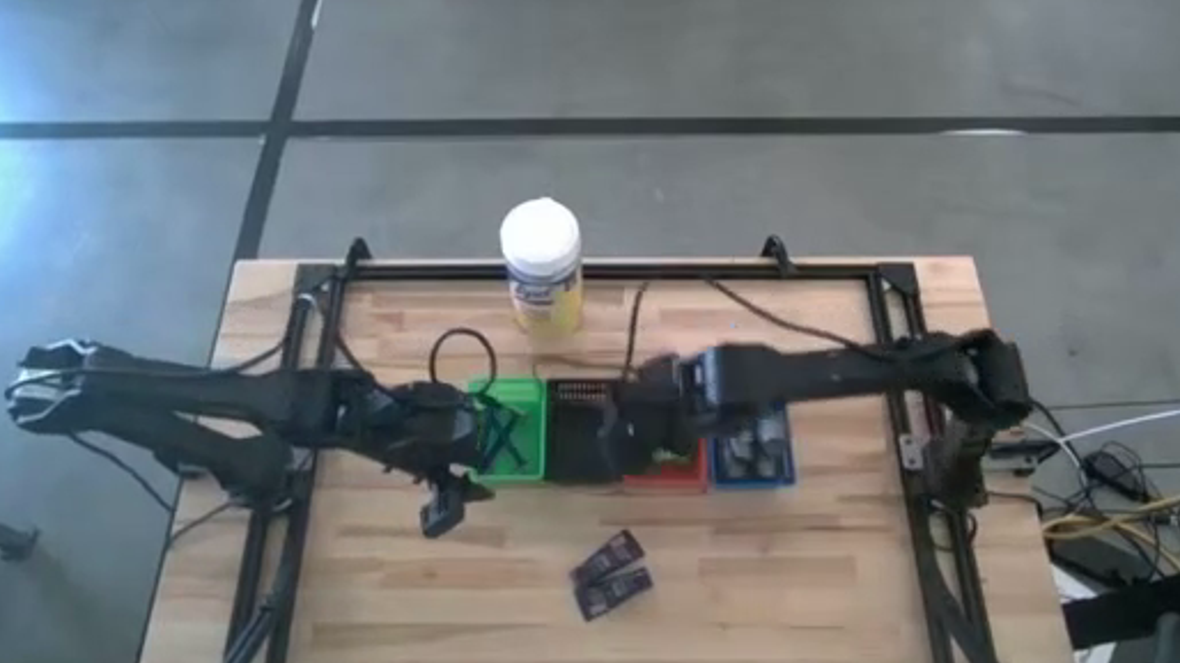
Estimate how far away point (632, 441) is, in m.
0.831
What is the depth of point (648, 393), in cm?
72.1
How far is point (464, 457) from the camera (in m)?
0.898
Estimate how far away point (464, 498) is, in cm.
79.8
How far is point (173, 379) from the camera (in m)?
0.693
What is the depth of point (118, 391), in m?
0.674
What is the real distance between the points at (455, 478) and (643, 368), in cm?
24.6
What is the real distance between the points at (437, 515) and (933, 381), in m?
0.508
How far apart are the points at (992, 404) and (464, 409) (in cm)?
52.1
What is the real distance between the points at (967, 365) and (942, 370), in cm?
8.1
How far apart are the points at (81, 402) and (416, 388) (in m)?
0.308
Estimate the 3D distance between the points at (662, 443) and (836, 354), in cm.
24.7
